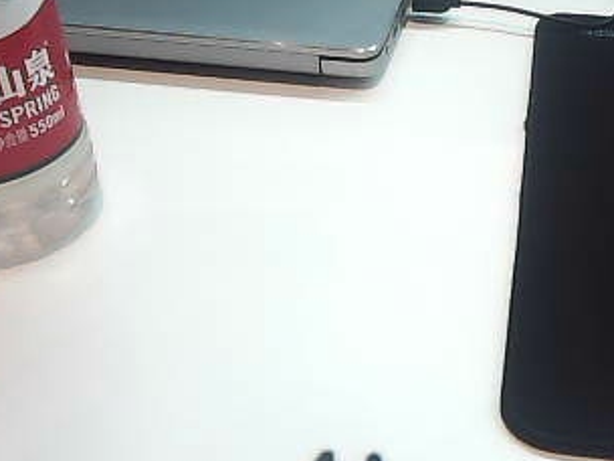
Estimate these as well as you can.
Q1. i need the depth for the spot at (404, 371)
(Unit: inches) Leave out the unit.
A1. 11.4

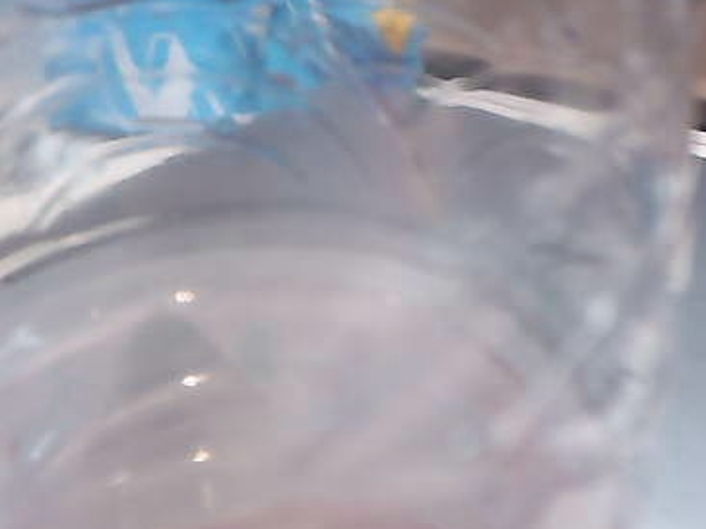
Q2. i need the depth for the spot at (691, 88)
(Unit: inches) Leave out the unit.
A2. 20.5

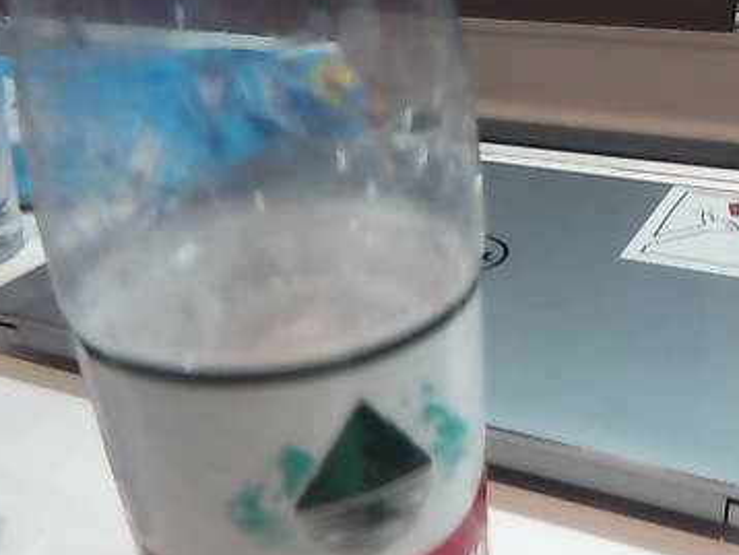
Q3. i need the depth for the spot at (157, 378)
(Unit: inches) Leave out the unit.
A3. 5.0

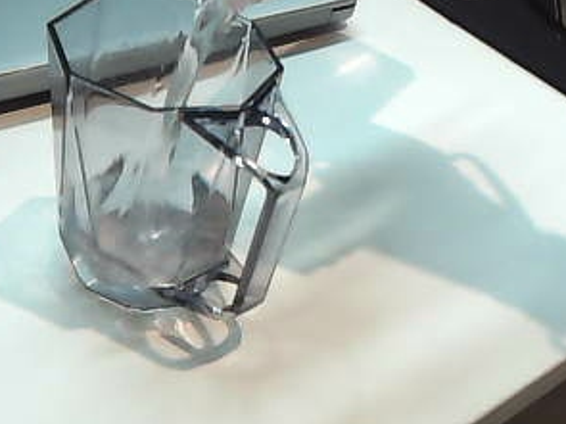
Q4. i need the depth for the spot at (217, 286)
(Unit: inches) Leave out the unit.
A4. 13.7

